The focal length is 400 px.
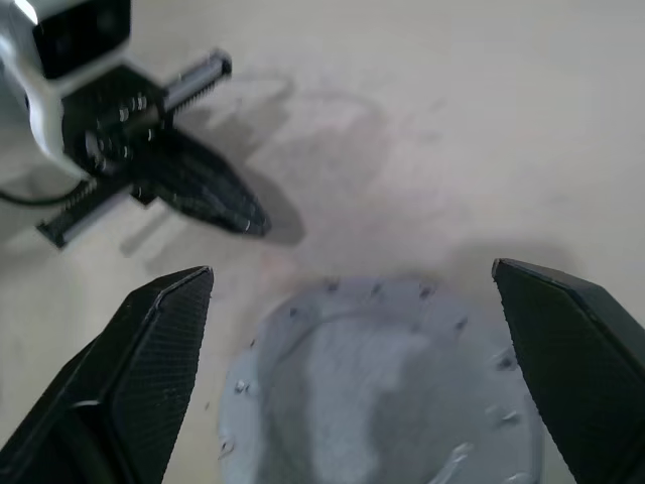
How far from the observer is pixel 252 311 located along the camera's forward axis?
0.189m

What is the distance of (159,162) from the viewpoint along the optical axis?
17.7cm

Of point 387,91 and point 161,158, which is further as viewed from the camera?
point 387,91

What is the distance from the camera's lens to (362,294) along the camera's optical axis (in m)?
0.162

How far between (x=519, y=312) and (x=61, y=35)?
18.9cm

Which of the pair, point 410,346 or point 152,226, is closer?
point 410,346

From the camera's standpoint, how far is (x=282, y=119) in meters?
0.276

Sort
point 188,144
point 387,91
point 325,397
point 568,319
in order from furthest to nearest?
1. point 387,91
2. point 188,144
3. point 325,397
4. point 568,319

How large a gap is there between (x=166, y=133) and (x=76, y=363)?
146 mm

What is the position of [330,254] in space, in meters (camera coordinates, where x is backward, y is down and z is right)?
(-0.205, 0.007, 0.006)

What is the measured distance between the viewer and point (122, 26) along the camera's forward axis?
0.178 meters

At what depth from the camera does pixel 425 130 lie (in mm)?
245

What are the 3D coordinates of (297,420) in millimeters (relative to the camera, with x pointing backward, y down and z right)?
(-138, 63, -7)

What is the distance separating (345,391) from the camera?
0.140 m

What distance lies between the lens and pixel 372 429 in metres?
0.133

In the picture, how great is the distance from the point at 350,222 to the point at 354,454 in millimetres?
117

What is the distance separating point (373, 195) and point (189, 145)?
101mm

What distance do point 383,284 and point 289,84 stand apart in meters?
0.193

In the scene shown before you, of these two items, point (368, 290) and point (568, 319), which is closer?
point (568, 319)

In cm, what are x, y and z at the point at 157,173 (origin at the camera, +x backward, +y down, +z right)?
(-17.4, -3.0, -7.0)

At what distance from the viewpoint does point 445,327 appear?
0.484 ft

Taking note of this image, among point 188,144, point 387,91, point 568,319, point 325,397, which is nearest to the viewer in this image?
point 568,319

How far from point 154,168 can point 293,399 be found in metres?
0.114
